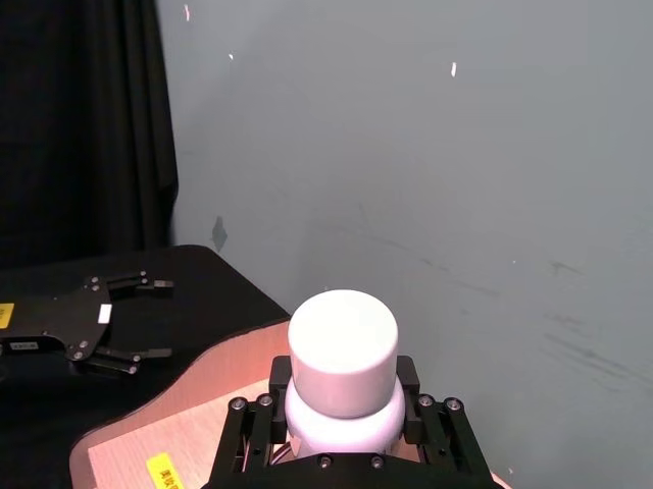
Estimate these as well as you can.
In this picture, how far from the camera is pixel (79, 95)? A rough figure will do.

It's 82 centimetres away.

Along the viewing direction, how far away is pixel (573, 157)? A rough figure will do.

Its depth is about 29 centimetres.

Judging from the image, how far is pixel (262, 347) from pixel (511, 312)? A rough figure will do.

22 centimetres or so.

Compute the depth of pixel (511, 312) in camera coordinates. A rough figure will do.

About 35 centimetres.

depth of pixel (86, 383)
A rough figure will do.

Estimated at 45 centimetres.

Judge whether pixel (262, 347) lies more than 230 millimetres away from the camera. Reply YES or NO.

YES.

